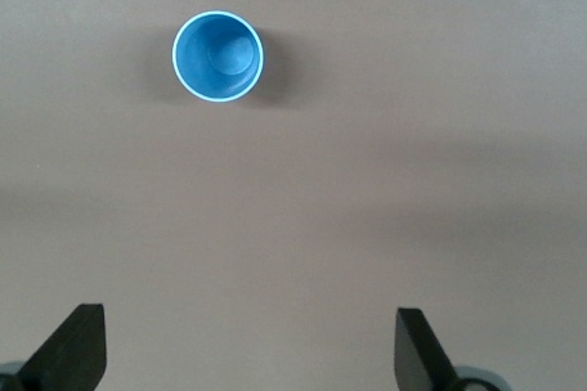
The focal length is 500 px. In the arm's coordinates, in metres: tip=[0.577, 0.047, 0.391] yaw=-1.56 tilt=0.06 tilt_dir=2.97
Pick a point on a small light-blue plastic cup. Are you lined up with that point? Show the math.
Small light-blue plastic cup: at (216, 48)
Going straight down, the gripper lands at: (278, 128)
Offset right in the picture ≈ -0.064 m
Offset up in the picture ≈ 0.088 m
Picture right, in the arm's axes = (cos(yaw), sin(yaw)) = (cos(-1.56), sin(-1.56)) = (0.011, -1.000)
Picture up, in the arm's axes = (-sin(yaw), cos(yaw)) = (1.000, 0.011)
Move = offset right · picture right + offset up · picture up = -0.064 · (0.011, -1.000) + 0.088 · (1.000, 0.011) = (0.087, 0.065) m
Target = tip + move = (0.577, 0.047) + (0.087, 0.065) = (0.664, 0.112) m
Distance to move = √(0.087² + 0.065²) = 0.109 m
Lined up (within 0.02 m)? 0.109 ≥ 0.02, so no
